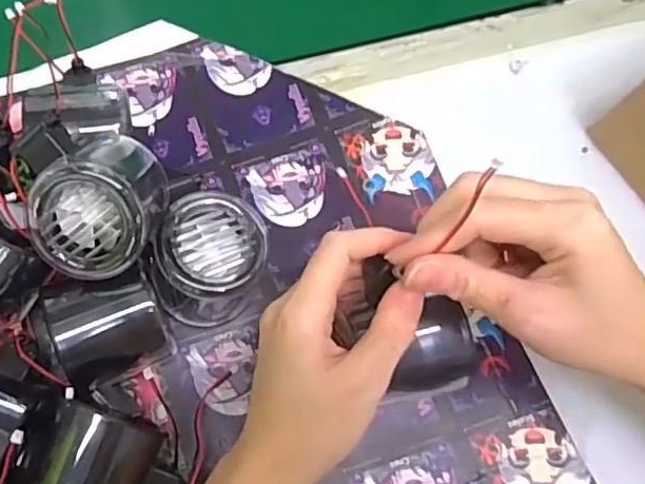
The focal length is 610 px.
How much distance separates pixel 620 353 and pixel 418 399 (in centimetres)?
10.9

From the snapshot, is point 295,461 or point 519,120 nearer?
point 295,461

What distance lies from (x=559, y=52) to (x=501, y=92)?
0.041 m

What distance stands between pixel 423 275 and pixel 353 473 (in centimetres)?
12.6

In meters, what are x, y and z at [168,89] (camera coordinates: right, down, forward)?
(-0.099, -0.096, 0.373)

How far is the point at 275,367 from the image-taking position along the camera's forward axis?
0.263 m

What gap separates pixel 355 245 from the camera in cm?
27.6

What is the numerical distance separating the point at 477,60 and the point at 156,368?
0.920 ft

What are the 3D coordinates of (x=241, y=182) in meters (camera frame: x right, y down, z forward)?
(-0.050, -0.036, 0.363)

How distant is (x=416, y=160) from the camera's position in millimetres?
376

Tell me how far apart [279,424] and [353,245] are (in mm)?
84

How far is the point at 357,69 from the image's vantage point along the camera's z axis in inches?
16.16

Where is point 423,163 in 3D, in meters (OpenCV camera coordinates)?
(0.056, -0.046, 0.376)

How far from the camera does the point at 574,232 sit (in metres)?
0.249

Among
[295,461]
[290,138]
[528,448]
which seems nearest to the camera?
[295,461]

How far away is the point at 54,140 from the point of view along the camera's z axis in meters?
0.263

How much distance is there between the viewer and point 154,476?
0.276m

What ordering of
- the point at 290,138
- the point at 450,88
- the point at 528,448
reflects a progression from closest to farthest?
1. the point at 528,448
2. the point at 290,138
3. the point at 450,88

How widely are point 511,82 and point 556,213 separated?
0.615 feet

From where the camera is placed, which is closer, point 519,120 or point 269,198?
point 269,198

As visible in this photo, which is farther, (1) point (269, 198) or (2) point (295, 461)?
(1) point (269, 198)

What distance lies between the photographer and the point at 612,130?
390mm

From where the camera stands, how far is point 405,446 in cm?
33.0
